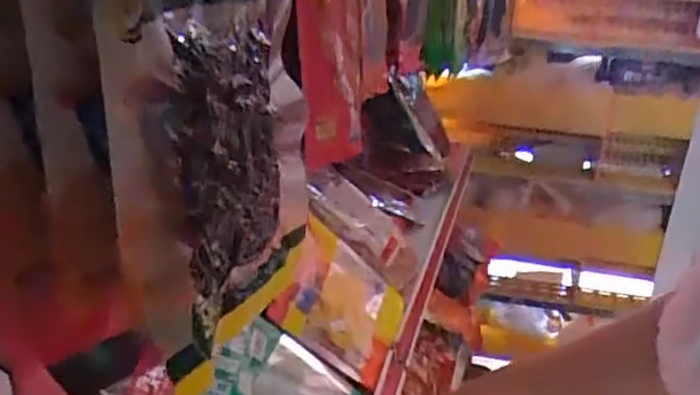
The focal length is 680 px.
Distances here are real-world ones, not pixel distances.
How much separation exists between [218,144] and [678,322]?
204mm

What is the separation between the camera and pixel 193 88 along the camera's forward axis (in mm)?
268

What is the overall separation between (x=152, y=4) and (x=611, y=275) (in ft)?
5.728

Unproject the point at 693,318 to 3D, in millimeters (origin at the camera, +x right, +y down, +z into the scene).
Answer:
(140, 49, 269)

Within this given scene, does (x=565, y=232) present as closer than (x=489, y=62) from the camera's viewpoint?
No

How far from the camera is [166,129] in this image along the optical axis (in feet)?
0.864

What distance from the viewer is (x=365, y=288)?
2.678 ft

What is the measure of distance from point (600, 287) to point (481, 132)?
54.0 centimetres

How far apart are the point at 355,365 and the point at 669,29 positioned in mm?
1250

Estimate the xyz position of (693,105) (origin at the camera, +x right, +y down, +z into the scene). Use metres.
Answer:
(0.815, -0.218, 1.596)

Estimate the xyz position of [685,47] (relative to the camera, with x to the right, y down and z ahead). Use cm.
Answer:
(79.0, -35.1, 159.1)

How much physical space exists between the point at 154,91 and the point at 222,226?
0.067 m

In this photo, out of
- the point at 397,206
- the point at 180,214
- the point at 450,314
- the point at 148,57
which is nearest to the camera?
the point at 148,57

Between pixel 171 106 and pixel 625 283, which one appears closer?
pixel 171 106

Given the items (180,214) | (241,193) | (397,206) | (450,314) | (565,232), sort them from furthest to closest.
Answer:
(565,232)
(450,314)
(397,206)
(241,193)
(180,214)

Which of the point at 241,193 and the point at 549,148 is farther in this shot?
the point at 549,148

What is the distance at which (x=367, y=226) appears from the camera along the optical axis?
36.08 inches

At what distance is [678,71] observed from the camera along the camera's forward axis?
5.103 feet

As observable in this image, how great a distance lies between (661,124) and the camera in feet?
5.366

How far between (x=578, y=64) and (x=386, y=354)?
97.7 cm

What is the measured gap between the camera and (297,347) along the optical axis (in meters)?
0.684

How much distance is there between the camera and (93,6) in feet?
0.786

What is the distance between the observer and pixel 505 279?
1924 millimetres
